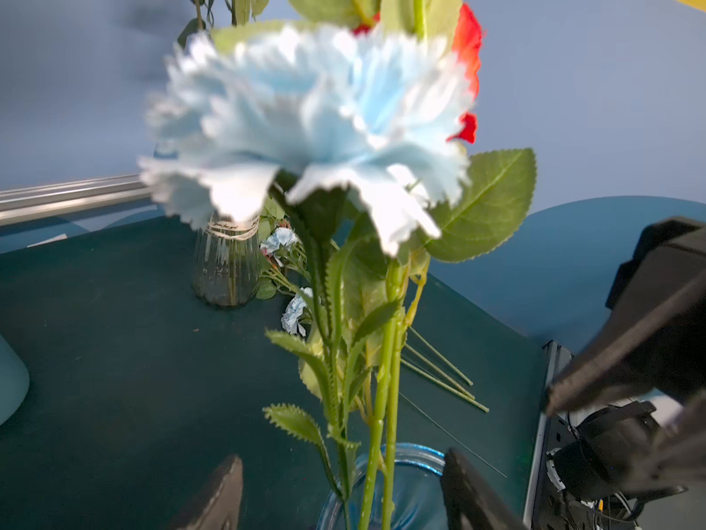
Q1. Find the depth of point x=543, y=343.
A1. 0.666 m

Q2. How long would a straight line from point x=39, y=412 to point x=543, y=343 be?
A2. 0.830 m

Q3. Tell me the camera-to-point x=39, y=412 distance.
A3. 0.268 m

